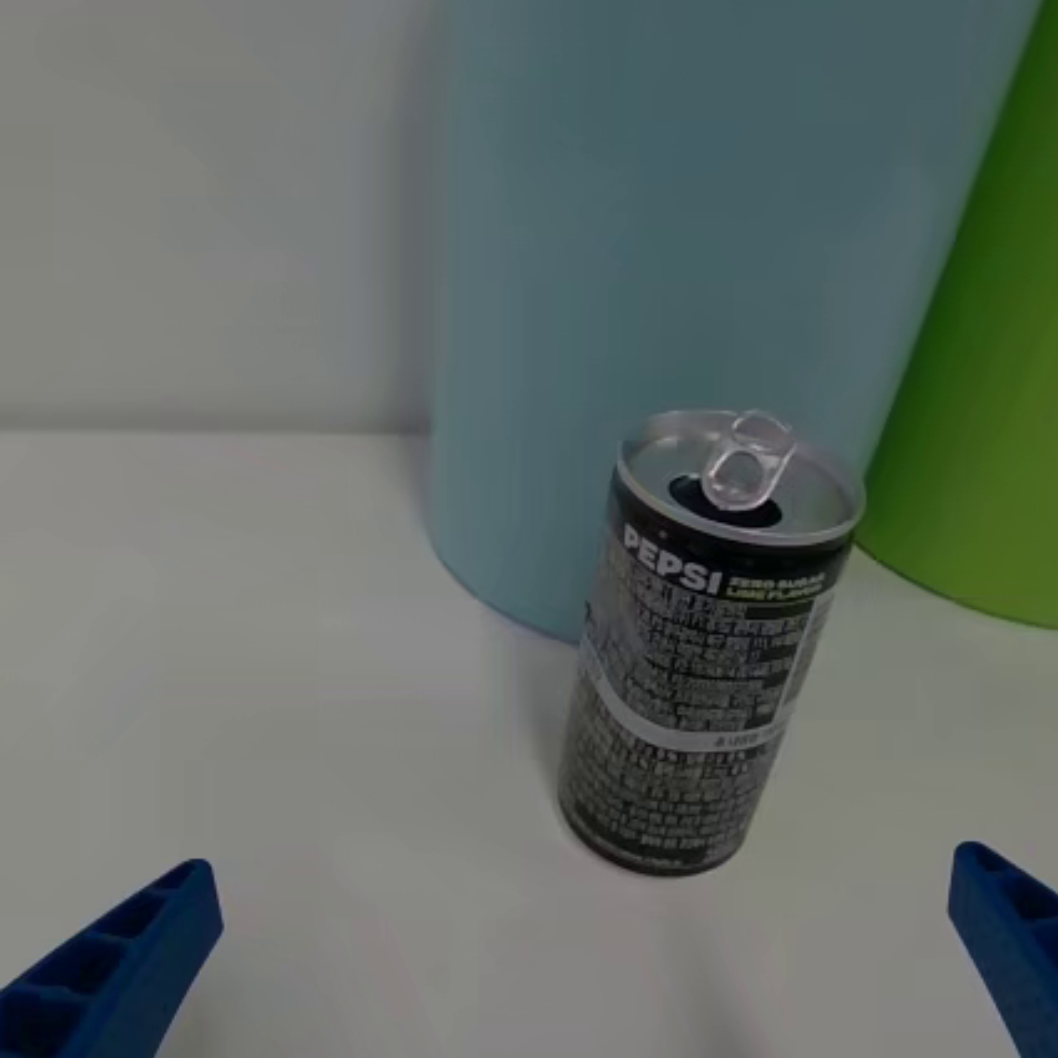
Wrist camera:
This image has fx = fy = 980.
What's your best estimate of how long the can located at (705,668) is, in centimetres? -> 11.3 centimetres
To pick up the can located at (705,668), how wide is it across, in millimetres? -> 51 millimetres
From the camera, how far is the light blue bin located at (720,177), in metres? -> 0.229 metres
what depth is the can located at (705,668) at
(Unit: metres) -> 0.201 metres
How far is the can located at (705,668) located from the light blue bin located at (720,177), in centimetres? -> 11.7 centimetres
